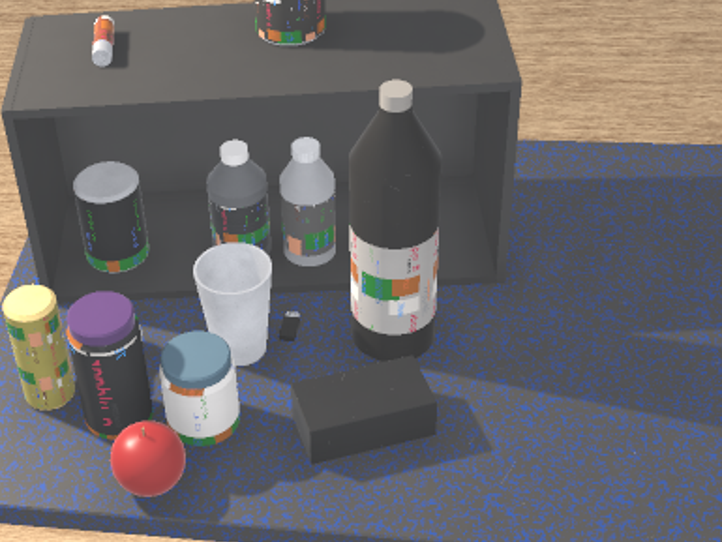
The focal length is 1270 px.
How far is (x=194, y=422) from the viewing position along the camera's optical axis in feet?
4.04

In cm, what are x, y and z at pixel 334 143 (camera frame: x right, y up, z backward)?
(-3.2, 15.2, -152.6)

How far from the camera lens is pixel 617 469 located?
1245 mm

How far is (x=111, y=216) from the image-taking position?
138.3 cm

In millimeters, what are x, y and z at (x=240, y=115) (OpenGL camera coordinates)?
(-141, 183, -1489)

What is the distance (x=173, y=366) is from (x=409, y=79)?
0.37 m

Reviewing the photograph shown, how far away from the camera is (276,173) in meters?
1.55

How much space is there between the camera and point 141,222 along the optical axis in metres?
1.42

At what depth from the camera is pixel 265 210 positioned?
1421 mm

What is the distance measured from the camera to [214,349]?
1.23 m

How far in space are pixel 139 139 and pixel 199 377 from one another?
1.353 ft

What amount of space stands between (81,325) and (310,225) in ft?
1.06

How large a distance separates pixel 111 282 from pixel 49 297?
203mm

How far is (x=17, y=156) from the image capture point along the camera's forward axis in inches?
50.40

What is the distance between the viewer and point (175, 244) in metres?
1.48

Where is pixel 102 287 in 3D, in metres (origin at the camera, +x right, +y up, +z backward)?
(-0.292, -0.020, -1.422)
